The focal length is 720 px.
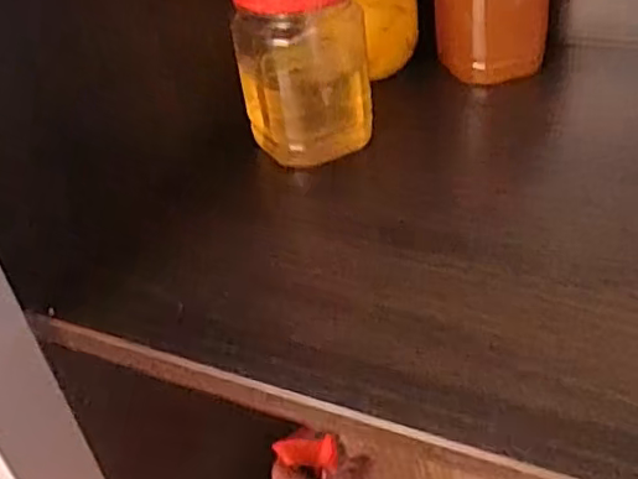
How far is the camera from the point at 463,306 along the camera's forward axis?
0.325 meters

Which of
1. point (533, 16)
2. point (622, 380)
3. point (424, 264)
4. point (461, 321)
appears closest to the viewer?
point (622, 380)

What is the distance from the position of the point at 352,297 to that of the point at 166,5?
203mm

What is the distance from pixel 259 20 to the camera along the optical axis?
0.401 m

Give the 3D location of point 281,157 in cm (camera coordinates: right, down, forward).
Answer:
(-2.3, -5.1, 44.7)

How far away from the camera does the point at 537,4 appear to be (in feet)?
1.573

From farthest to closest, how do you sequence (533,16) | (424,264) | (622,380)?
(533,16) → (424,264) → (622,380)

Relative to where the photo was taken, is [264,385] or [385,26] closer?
[264,385]

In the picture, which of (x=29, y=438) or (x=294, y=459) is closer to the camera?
(x=29, y=438)

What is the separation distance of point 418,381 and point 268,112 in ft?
0.676

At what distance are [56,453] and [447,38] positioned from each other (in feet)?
1.201

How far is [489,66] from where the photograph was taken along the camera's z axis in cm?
50.2

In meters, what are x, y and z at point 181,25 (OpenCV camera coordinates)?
(-0.080, -0.125, 0.424)

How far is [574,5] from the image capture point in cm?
54.7

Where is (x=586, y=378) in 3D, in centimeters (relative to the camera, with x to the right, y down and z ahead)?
(10.7, 5.5, 28.3)

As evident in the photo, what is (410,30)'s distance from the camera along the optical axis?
510 mm

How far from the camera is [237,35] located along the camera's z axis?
0.422m

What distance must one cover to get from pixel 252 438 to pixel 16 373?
272 mm

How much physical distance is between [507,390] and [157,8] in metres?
0.283

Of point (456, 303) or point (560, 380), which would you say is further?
point (456, 303)

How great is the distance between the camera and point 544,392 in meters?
0.279

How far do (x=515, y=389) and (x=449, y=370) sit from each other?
1.12 inches

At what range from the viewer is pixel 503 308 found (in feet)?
1.047
